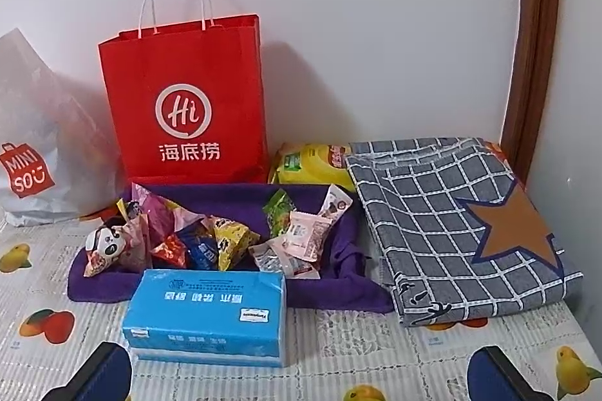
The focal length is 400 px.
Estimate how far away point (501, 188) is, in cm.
55.1
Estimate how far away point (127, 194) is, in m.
0.578
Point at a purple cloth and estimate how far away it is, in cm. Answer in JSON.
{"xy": [344, 288], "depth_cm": 42.8}
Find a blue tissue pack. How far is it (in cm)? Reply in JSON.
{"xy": [204, 317], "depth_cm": 35.7}
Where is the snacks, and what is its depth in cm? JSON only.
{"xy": [221, 237], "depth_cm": 48.3}
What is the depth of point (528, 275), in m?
0.433
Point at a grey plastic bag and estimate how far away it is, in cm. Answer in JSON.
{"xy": [14, 136], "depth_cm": 46.3}
